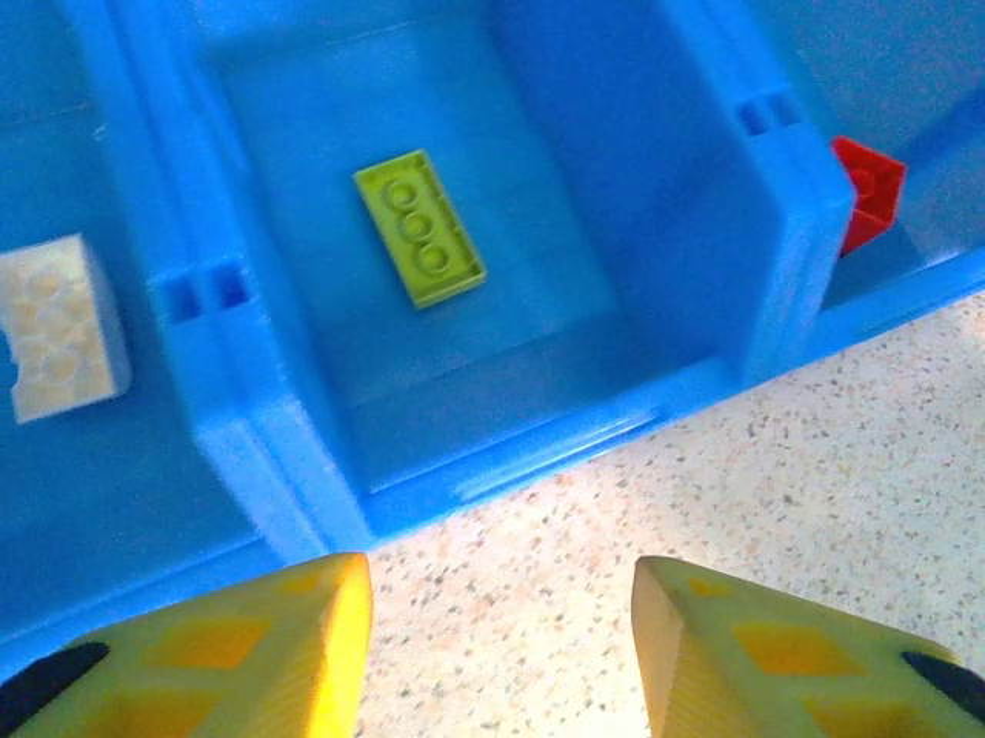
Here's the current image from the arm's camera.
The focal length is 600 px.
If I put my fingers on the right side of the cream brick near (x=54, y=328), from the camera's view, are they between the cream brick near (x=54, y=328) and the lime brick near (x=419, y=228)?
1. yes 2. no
1. yes

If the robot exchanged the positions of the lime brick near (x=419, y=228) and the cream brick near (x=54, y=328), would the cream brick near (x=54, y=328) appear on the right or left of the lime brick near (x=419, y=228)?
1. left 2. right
2. right

